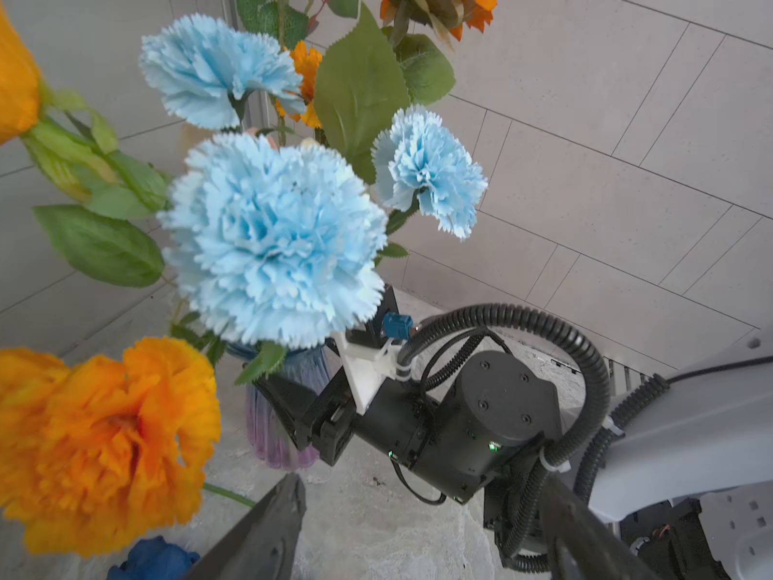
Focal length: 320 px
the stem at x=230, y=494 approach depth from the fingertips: 6.3 in
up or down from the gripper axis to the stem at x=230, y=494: down
